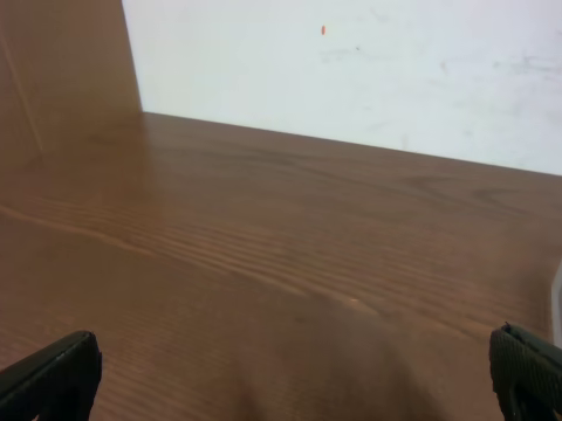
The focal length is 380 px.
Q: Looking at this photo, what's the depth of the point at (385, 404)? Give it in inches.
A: approximately 9.9 in
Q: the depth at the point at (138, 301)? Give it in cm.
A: approximately 33.1 cm
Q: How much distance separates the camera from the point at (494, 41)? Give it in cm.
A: approximately 46.3 cm
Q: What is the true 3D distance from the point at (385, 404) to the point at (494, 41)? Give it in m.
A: approximately 0.453 m
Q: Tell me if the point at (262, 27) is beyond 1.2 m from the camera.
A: nope
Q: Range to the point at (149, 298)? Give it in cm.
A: approximately 33.3 cm
